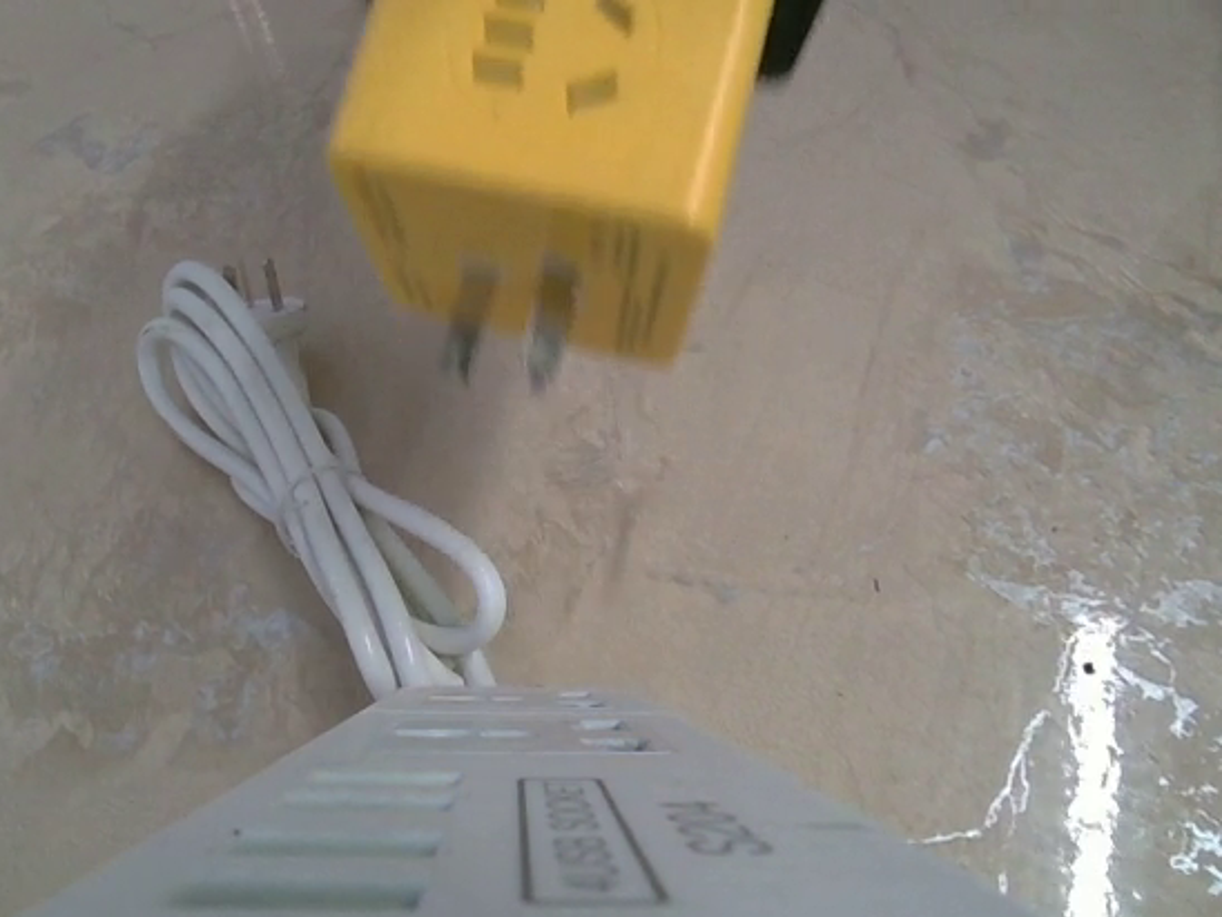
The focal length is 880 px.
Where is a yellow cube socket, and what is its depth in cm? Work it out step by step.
Position in the image: (536, 150)
Edge pixels: (340, 189), (725, 189)
Size in pixels = 725 - 340 = 385 px
Actual size ≈ 5.7 cm
Depth = focal length × actual size / size in pixels = 880 × 5.7 / 385 = 13.0 cm
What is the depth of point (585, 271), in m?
0.137
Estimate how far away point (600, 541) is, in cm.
25.9
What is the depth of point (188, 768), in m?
0.241
